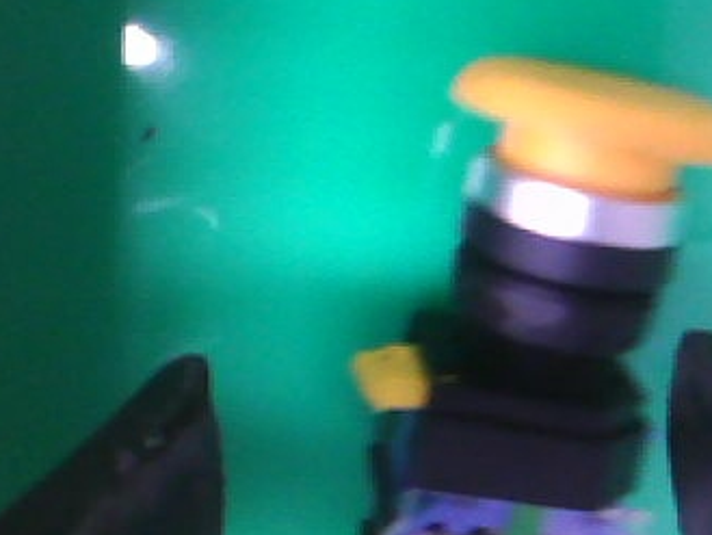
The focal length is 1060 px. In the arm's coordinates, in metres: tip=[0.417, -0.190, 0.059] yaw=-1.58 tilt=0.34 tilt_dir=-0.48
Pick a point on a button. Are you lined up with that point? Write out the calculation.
Button: at (548, 358)
Where the gripper would land: (458, 428)
Gap right in the image ≈ 0.010 m
Gap up in the image ≈ 0.007 m
Image right, in the arm's axes = (cos(yaw), sin(yaw)) = (cos(-1.58), sin(-1.58)) = (-0.009, -1.000)
Image up, in the arm's axes = (-sin(yaw), cos(yaw)) = (1.000, -0.009)
Move = gap right · image right + gap up · image up = 0.010 · (-0.009, -1.000) + 0.007 · (1.000, -0.009) = (0.007, -0.010) m
Goal = tip + move = (0.417, -0.190) + (0.007, -0.010) = (0.424, -0.200) m
Distance to move = √(0.007² + (-0.010)²) = 0.012 m
Lined up (within 0.02 m)? 0.012 < 0.02, so yes
